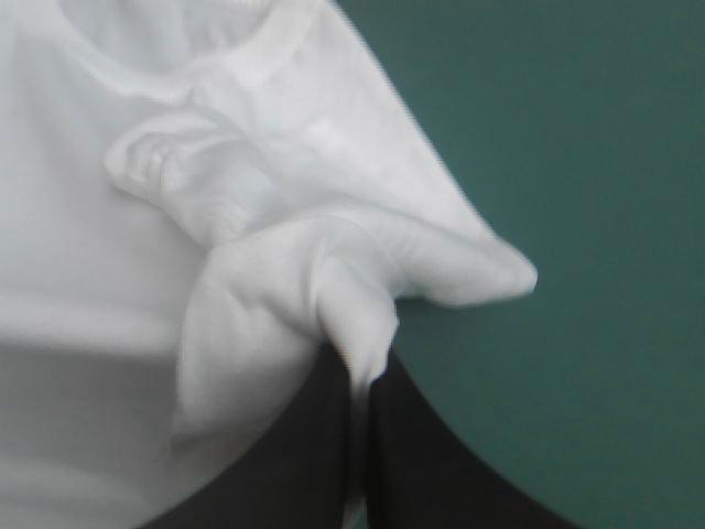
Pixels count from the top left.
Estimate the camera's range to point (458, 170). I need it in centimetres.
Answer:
about 33.2 centimetres
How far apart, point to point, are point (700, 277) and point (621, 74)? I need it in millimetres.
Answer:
about 136 millimetres
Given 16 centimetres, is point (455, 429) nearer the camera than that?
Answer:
nope
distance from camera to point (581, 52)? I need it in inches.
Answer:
about 13.6 inches
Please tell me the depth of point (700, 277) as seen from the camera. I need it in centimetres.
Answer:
about 34.1 centimetres
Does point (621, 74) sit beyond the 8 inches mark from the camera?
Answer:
yep
